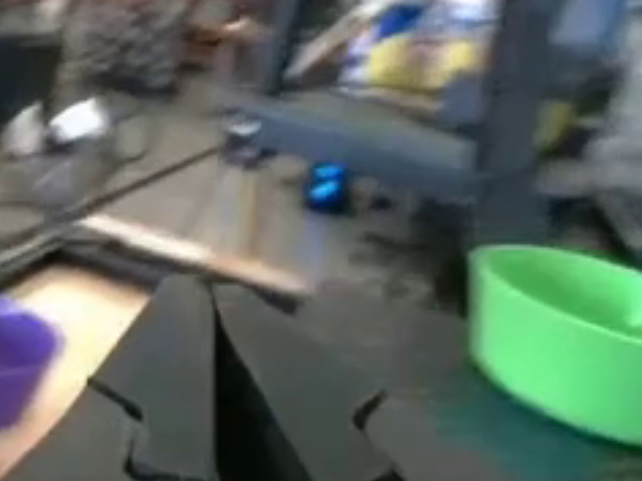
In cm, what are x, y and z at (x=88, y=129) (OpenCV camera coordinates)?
(-85.9, -41.0, 315.9)

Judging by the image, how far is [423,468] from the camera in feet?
0.22

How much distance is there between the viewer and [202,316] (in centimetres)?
9.4

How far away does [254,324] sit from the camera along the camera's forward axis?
0.09 m

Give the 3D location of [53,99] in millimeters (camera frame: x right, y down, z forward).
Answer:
(-1111, -586, 3517)

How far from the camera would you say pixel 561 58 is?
72.4cm

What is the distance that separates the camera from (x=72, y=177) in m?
3.35

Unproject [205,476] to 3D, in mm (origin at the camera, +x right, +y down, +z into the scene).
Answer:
(-8, 17, 64)

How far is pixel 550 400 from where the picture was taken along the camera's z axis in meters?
0.34

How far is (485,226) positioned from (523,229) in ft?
0.10

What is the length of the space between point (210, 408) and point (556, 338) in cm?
27.7

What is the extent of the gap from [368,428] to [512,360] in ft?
0.92

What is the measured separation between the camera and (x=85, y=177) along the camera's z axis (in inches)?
130.86

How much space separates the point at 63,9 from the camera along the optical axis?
384.3 centimetres

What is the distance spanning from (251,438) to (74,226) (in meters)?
0.65

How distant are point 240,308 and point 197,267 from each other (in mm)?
601

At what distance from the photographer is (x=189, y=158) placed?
3669mm
